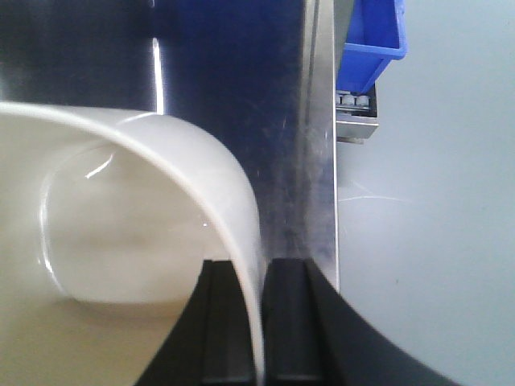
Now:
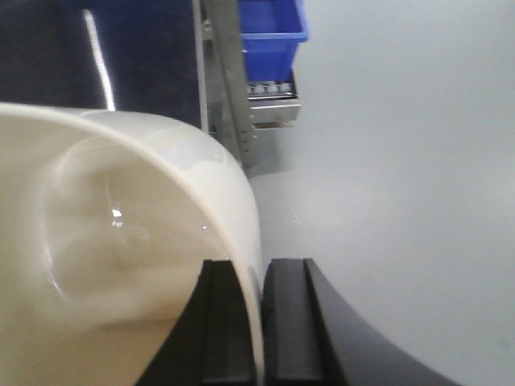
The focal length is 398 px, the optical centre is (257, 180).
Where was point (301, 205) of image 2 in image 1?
[355, 228]
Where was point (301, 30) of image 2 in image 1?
[398, 46]
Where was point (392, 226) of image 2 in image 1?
[453, 269]
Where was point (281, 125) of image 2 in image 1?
[351, 140]
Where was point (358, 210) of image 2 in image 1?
[418, 245]
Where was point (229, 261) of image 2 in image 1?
on the gripper
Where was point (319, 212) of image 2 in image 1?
[374, 240]
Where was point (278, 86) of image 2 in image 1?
[355, 98]
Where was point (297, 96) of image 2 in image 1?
[376, 115]
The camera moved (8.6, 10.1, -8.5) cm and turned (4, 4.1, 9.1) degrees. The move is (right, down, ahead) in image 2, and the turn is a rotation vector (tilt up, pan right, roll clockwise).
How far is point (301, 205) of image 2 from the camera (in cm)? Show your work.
Match in image 1: (355, 228)
Lens distortion: small
Corrected for the turn = (355, 228) rotated by (-4, -4.1, -9.1) degrees = (335, 242)
Shift in y = 242 - 205 = 37 px
Pixels from centre = 242 - 180 = 62 px
Depth = (focal length * move down - pixels from centre * move ahead) / shift = (398 * 10.1 - 62 * (-8.5)) / 37 = (4019.8 - (-527)) / 37 = 4546.8 / 37 = 122.9 cm
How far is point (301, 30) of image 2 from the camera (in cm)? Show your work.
Match in image 1: (398, 46)
Lens distortion: small
Corrected for the turn = (398, 46) rotated by (-4, -4.1, -9.1) degrees = (344, 61)
Shift in x = 344 - 301 = 43 px
Pixels from centre = 344 - 257 = 87 px
Depth = (focal length * move right - pixels from centre * move ahead) / shift = (398 * 8.6 - 87 * (-8.5)) / 43 = (3422.8 - (-739.5)) / 43 = 4162.3 / 43 = 96.8 cm
